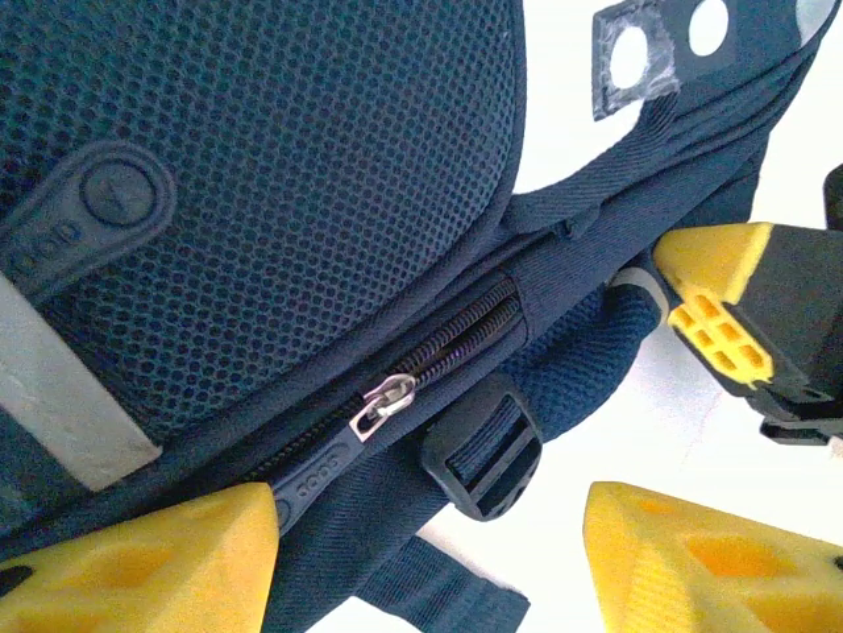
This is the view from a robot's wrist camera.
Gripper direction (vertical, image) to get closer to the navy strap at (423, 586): down.
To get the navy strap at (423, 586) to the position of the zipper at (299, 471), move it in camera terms 0.023 m left, 0.060 m up and 0.072 m back.
